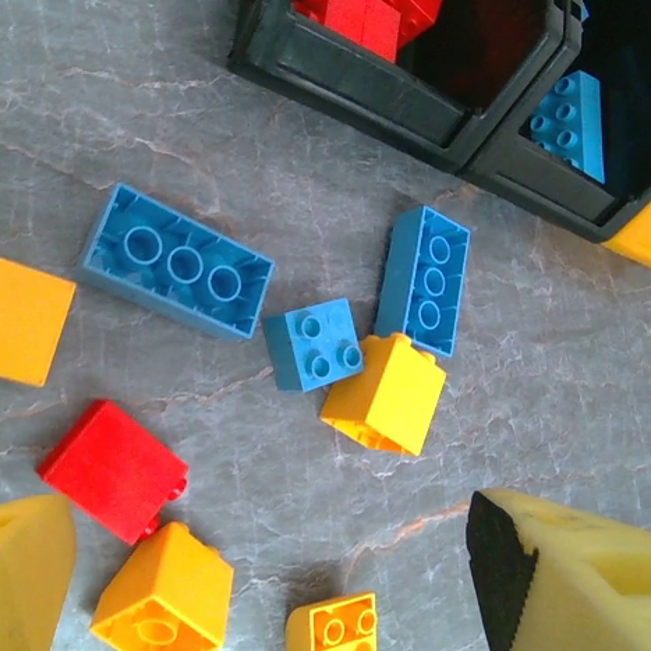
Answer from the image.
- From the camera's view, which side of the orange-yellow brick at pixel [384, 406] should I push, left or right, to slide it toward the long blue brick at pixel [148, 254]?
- Right
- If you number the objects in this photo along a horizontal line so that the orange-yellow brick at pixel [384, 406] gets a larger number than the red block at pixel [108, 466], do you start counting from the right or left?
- Left
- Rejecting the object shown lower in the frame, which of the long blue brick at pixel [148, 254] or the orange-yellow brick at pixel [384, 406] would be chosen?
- The long blue brick
